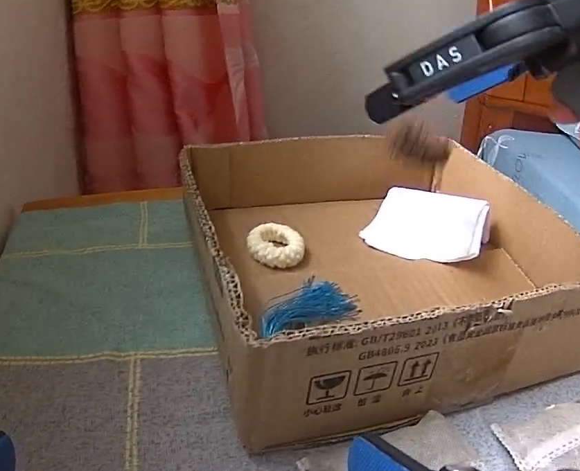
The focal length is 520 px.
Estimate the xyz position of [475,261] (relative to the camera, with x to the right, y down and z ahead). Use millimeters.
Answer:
(147, 16, 391)

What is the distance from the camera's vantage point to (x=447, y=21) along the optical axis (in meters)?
1.289

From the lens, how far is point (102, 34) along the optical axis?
752 mm

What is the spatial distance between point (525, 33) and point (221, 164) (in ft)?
0.920

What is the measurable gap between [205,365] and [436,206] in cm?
23.7

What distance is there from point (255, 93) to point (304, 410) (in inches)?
34.91

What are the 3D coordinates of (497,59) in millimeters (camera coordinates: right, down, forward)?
(94, -79, 208)

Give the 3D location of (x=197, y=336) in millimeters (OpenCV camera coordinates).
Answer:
(-58, 64, 320)

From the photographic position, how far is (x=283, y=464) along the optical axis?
244mm

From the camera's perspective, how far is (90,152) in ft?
2.694

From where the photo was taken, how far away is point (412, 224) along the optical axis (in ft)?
1.369

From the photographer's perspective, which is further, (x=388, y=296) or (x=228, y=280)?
(x=388, y=296)

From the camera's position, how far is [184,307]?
1.133 ft

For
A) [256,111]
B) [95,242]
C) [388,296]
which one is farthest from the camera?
[256,111]

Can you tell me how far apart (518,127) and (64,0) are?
1.090 metres

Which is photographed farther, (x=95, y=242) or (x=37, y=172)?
(x=37, y=172)

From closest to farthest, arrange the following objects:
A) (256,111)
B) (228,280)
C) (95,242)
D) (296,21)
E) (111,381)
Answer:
1. (228,280)
2. (111,381)
3. (95,242)
4. (256,111)
5. (296,21)

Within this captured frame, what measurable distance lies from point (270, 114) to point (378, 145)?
2.847 ft

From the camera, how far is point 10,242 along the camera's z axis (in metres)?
0.404

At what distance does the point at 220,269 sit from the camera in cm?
25.3

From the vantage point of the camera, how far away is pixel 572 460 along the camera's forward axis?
8.89 inches

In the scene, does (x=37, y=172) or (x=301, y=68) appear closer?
(x=37, y=172)

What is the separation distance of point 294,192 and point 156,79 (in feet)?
1.508
